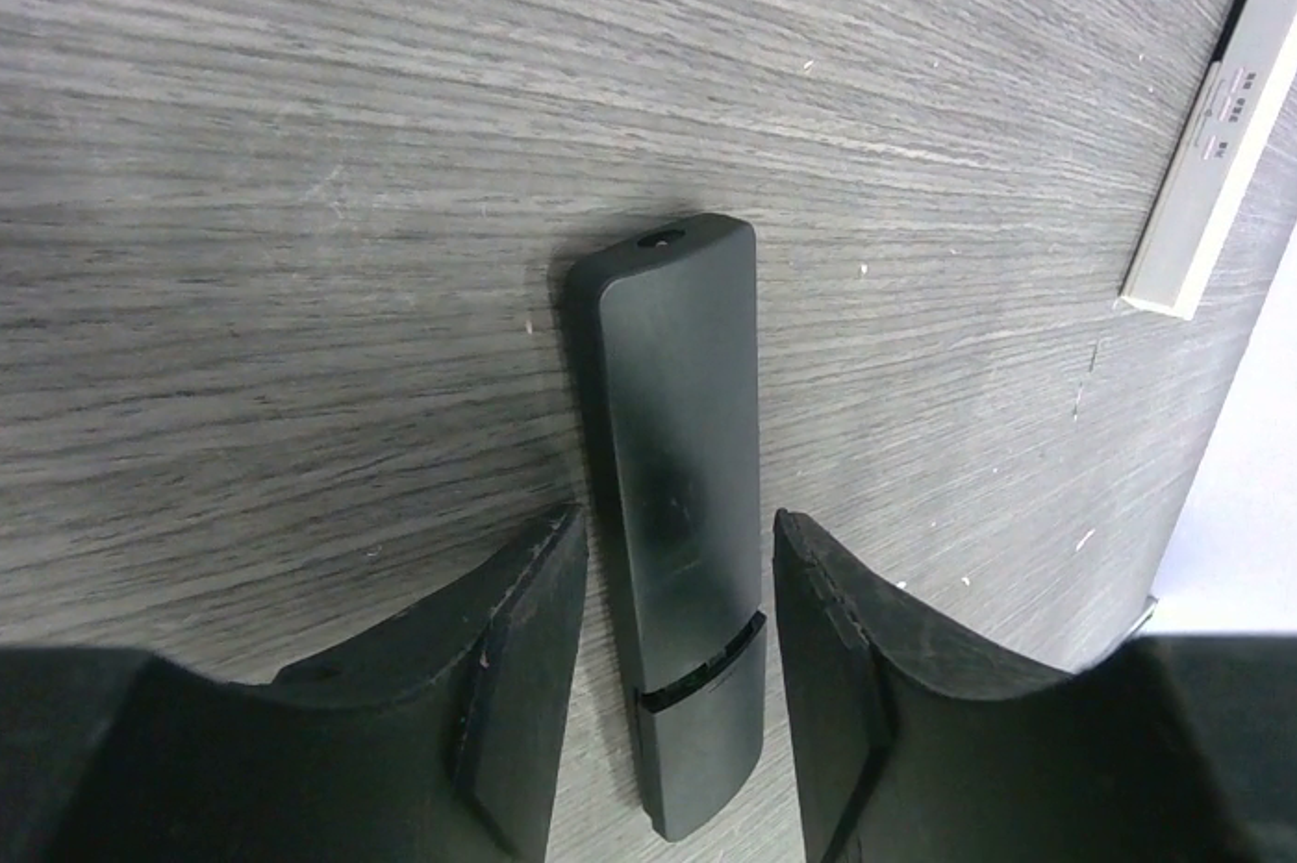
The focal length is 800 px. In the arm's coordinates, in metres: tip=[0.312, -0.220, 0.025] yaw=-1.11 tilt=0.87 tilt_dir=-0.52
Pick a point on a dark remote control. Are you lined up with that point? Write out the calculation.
Dark remote control: at (680, 437)
Going straight down, the gripper lands at: (663, 514)
Gap right in the image ≈ 0.003 m
Gap up in the image ≈ 0.015 m
Image right, in the arm's axes = (cos(yaw), sin(yaw)) = (cos(-1.11), sin(-1.11)) = (0.445, -0.896)
Image up, in the arm's axes = (-sin(yaw), cos(yaw)) = (0.896, 0.445)
Move = gap right * image right + gap up * image up = 0.003 * (0.445, -0.896) + 0.015 * (0.896, 0.445) = (0.015, 0.004) m
New position = tip + move = (0.312, -0.220) + (0.015, 0.004) = (0.327, -0.216) m
Length of the move = sqrt(0.015^2 + 0.004^2) = 0.016 m
Lined up (within 0.02 m)? 0.016 < 0.02, so yes
